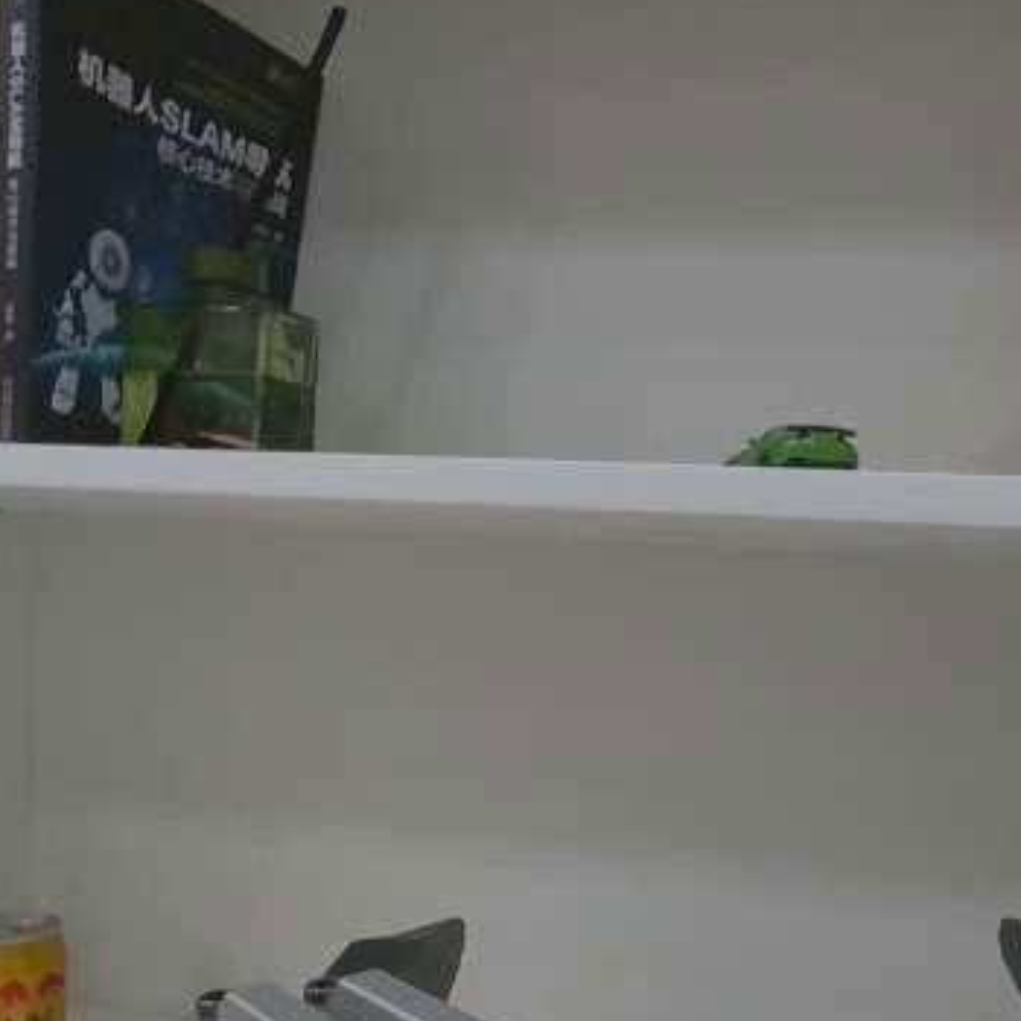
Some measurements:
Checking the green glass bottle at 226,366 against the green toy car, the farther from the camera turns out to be the green glass bottle.
